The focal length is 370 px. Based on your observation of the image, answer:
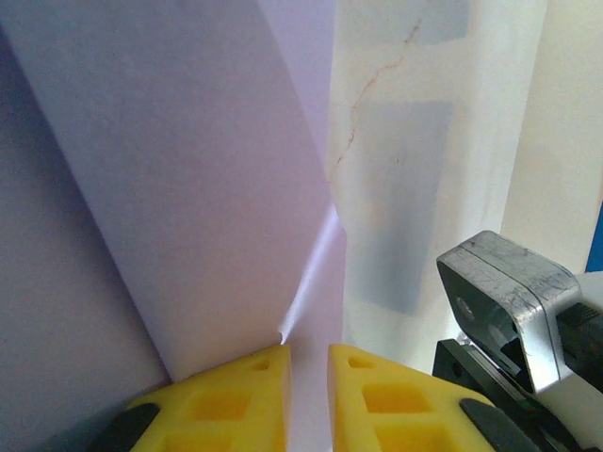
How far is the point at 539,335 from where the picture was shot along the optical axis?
10.7 cm

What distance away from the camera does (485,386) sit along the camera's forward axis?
0.490 ft

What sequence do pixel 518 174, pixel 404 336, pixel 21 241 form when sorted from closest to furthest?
pixel 21 241, pixel 404 336, pixel 518 174

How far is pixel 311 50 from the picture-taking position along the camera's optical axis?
0.298 ft

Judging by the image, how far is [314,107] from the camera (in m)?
0.097

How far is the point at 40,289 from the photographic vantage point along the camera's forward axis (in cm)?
5.1

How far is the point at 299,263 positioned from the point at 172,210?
0.045 meters

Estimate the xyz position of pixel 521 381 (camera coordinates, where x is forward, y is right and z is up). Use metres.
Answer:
(0.139, 0.083, -0.059)

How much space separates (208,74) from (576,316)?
11.4 cm

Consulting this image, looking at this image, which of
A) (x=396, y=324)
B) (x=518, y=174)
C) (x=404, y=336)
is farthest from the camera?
(x=518, y=174)

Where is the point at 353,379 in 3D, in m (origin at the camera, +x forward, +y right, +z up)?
(0.071, 0.010, -0.030)

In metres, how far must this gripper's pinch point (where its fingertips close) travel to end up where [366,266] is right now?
0.063

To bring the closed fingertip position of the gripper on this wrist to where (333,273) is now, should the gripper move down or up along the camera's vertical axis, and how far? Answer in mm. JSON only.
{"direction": "up", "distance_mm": 19}

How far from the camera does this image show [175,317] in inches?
2.75

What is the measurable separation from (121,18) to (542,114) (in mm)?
689

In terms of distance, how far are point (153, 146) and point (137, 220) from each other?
0.041 feet

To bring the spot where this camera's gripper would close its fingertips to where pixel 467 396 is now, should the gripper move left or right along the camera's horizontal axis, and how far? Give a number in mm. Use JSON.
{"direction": "right", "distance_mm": 27}

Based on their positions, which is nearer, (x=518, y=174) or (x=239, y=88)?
(x=239, y=88)

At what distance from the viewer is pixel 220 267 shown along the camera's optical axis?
0.077m

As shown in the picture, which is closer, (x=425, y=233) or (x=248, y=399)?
(x=248, y=399)

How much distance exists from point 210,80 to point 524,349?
0.113 m

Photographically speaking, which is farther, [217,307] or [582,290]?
[582,290]

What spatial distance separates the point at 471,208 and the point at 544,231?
35.9 cm

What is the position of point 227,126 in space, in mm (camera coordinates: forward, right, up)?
(73, -15, 19)

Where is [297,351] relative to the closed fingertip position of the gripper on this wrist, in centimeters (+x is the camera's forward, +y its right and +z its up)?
(1.6, -0.3, -0.3)

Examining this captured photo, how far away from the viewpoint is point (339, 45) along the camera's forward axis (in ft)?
0.331

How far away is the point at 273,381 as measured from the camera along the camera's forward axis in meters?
0.071
